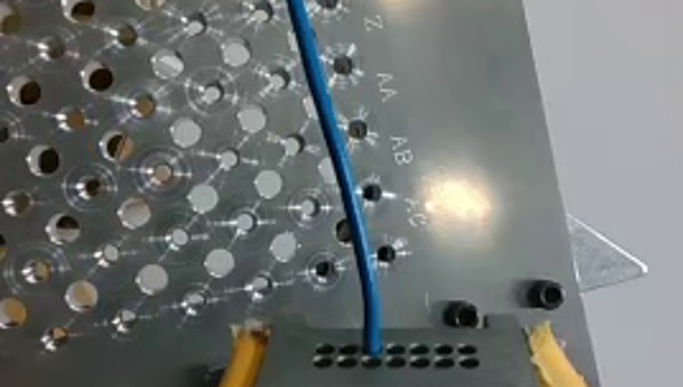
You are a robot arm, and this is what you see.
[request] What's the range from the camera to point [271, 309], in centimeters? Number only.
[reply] 23.3
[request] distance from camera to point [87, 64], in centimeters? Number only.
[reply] 22.6
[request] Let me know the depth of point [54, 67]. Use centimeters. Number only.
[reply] 22.5
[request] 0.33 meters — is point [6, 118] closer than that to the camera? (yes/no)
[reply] Yes
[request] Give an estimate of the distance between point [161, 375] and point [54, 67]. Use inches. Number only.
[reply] 3.7
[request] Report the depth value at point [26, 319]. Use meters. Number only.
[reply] 0.223
